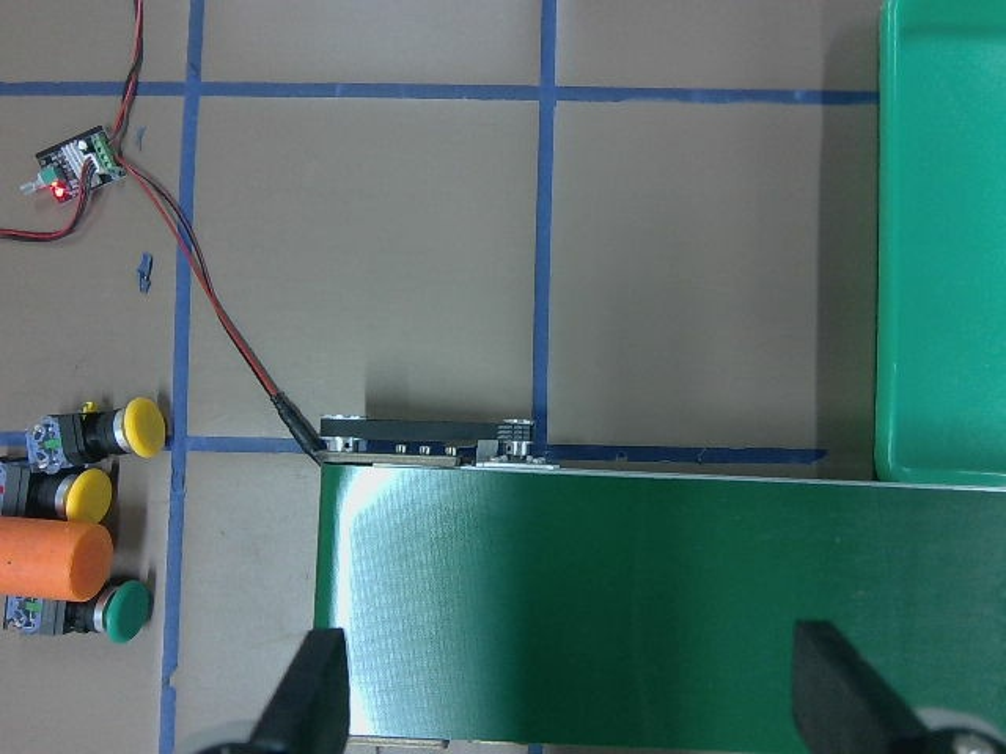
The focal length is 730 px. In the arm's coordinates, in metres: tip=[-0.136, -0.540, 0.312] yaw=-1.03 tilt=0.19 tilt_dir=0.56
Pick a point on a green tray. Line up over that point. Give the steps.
Green tray: pixel (940, 338)
Going straight down, the gripper lands at: (537, 518)
Offset right in the picture ≈ 0.269 m
Offset up in the picture ≈ 0.103 m
Picture right, in the arm's axes = (cos(yaw), sin(yaw)) = (cos(-1.03), sin(-1.03)) = (0.515, -0.857)
Picture up, in the arm's axes = (-sin(yaw), cos(yaw)) = (0.857, 0.515)
Move = offset right × picture right + offset up × picture up = 0.269 × (0.515, -0.857) + 0.103 × (0.857, 0.515) = (0.227, -0.177) m
Target = tip + move = (-0.136, -0.540) + (0.227, -0.177) = (0.091, -0.717) m
Length of the move = √(0.227² + (-0.177)²) = 0.288 m
Lined up already (within 0.02 m)? 0.288 ≥ 0.02, so no
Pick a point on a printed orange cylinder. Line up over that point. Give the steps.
Printed orange cylinder: pixel (51, 558)
Going straight down, the gripper lands at: (537, 518)
Offset right in the picture ≈ -0.282 m
Offset up in the picture ≈ -0.019 m
Picture right, in the arm's axes = (cos(yaw), sin(yaw)) = (cos(-1.03), sin(-1.03)) = (0.515, -0.857)
Picture up, in the arm's axes = (-sin(yaw), cos(yaw)) = (0.857, 0.515)
Move = offset right × picture right + offset up × picture up = -0.282 × (0.515, -0.857) + (-0.019) × (0.857, 0.515) = (-0.162, 0.232) m
Target = tip + move = (-0.136, -0.540) + (-0.162, 0.232) = (-0.298, -0.308) m
Length of the move = √((-0.162)² + 0.232²) = 0.283 m
Lined up already (within 0.02 m)? 0.283 ≥ 0.02, so no
